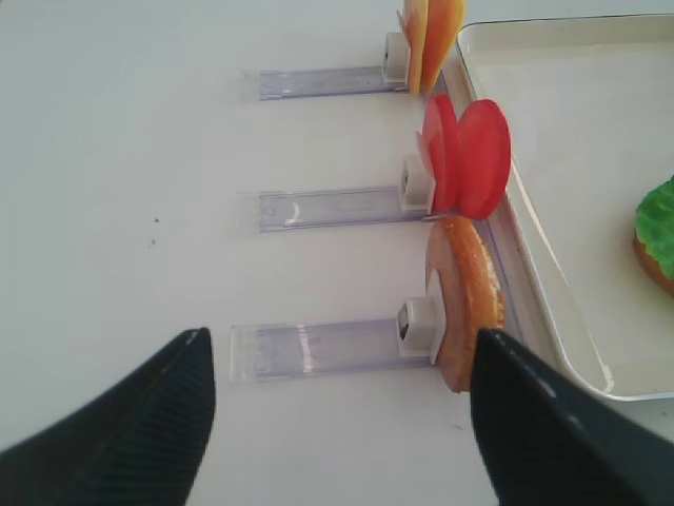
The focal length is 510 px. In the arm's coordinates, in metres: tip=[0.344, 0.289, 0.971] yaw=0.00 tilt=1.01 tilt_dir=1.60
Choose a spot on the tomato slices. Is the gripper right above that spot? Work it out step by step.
Tomato slices: at (469, 156)
Spot straight below the gripper: (357, 499)
Offset right in the image ~ 0.084 m
Offset up in the image ~ 0.200 m
Image right, in the arm's axes = (cos(yaw), sin(yaw)) = (cos(0.00), sin(0.00)) = (1.000, 0.000)
Image up, in the arm's axes = (-sin(yaw), cos(yaw)) = (0.000, 1.000)
Move = offset right * image right + offset up * image up = 0.084 * (1.000, 0.000) + 0.200 * (0.000, 1.000) = (0.084, 0.200) m
Target = tip + move = (0.344, 0.289) + (0.084, 0.200) = (0.428, 0.489) m
Length of the move = sqrt(0.084**2 + 0.200**2) = 0.217 m
Lined up (within 0.02 m)? 0.217 >= 0.02, so no
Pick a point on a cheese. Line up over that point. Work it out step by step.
Cheese: at (431, 33)
Spot straight below the gripper: (357, 499)
Offset right in the image ~ 0.071 m
Offset up in the image ~ 0.325 m
Image right, in the arm's axes = (cos(yaw), sin(yaw)) = (cos(0.00), sin(0.00)) = (1.000, 0.000)
Image up, in the arm's axes = (-sin(yaw), cos(yaw)) = (0.000, 1.000)
Move = offset right * image right + offset up * image up = 0.071 * (1.000, 0.000) + 0.325 * (0.000, 1.000) = (0.071, 0.325) m
Target = tip + move = (0.344, 0.289) + (0.071, 0.325) = (0.415, 0.614) m
Length of the move = sqrt(0.071**2 + 0.325**2) = 0.333 m
Lined up already (within 0.02 m)? 0.333 >= 0.02, so no
